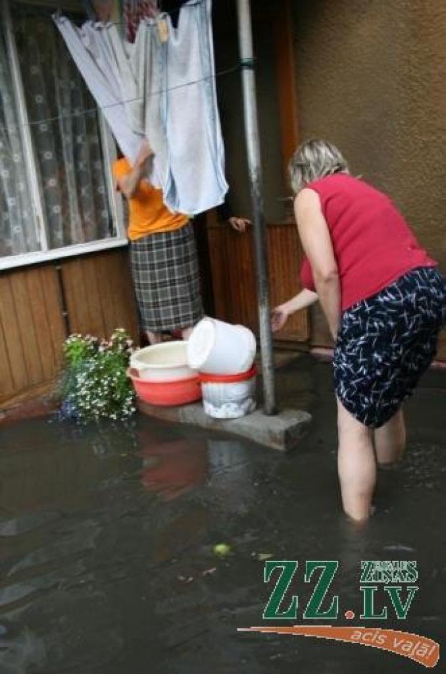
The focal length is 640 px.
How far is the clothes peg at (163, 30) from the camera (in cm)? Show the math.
Endpoints: (162, 18), (164, 42)
Physical span ~ 13.2 cm
Span in pixels = sqrt((164 - 162)**2 + (42 - 18)**2) = 24 px
Distance = focal length * physical span / span in pixels = 640 * 13.2 / 24 = 352.0 cm
